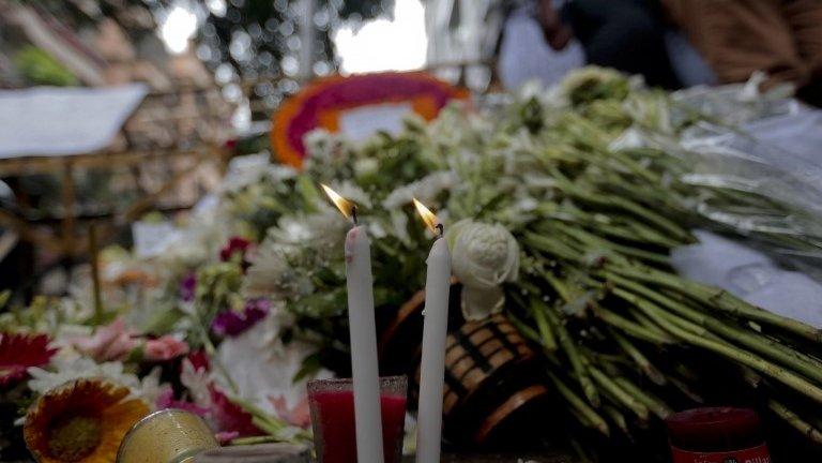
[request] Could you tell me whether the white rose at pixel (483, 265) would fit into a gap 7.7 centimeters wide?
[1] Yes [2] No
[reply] 1
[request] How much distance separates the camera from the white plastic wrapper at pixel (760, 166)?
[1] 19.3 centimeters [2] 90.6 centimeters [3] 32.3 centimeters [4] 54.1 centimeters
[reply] 2
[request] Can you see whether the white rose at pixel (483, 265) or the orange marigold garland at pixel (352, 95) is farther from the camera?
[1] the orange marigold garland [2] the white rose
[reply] 1
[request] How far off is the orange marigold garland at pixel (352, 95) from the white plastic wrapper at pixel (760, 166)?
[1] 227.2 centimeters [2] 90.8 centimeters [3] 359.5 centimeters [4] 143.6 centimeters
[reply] 2
